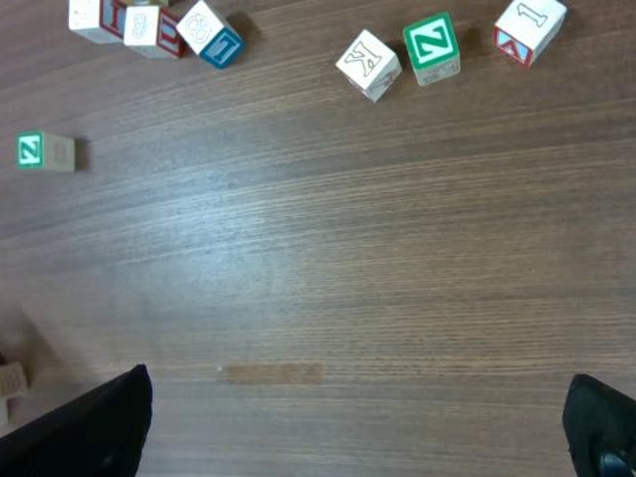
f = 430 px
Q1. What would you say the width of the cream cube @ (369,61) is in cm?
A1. About 3.6 cm

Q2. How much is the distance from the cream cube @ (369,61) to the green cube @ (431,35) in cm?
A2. About 4.2 cm

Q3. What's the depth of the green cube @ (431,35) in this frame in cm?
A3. About 27.0 cm

